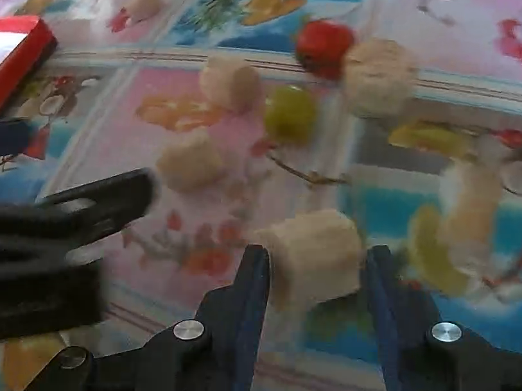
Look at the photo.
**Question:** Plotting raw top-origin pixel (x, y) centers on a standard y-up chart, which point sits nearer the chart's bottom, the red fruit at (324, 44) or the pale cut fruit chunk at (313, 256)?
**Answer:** The red fruit.

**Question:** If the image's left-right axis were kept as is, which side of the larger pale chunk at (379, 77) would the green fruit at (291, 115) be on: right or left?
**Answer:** Left.

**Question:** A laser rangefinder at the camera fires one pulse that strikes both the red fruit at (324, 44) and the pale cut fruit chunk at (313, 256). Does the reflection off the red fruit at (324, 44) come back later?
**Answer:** Yes.

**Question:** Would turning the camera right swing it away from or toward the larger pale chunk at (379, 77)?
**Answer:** Toward.

